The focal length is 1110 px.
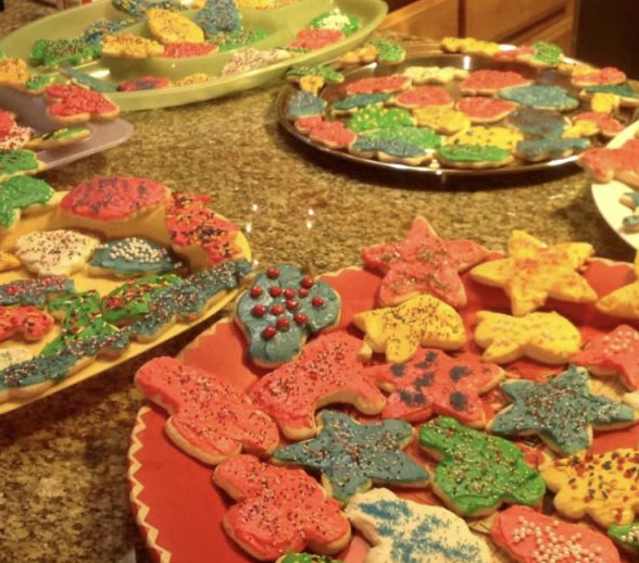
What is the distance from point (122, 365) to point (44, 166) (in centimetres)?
32

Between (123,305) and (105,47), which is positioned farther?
(105,47)

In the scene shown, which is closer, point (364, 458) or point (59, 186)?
point (364, 458)

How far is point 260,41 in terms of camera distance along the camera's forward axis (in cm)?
163

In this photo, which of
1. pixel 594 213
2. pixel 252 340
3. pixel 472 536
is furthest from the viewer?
pixel 594 213

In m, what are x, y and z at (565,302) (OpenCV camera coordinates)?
(0.21, 0.02, 0.96)

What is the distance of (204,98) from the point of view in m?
1.48

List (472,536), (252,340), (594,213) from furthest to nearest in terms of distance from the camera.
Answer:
(594,213)
(252,340)
(472,536)

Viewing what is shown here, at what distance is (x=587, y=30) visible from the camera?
2680 millimetres

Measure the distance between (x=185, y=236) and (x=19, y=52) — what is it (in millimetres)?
703

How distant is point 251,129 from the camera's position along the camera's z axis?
1.40 meters

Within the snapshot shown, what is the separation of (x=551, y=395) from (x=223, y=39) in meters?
0.97

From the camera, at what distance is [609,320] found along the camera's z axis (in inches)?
37.3

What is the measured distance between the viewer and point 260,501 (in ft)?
2.41

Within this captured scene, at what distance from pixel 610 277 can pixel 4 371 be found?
0.52m

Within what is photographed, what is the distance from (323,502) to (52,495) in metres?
0.22

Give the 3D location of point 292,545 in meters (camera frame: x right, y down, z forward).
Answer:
(-0.02, 0.17, 0.71)

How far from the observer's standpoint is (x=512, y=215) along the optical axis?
1.18 m

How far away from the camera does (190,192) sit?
1.25 m

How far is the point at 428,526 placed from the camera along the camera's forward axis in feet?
2.38

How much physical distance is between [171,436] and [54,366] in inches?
4.9

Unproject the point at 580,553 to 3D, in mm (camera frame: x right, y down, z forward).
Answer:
(168, 175, 698)

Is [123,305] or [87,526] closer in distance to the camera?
[87,526]
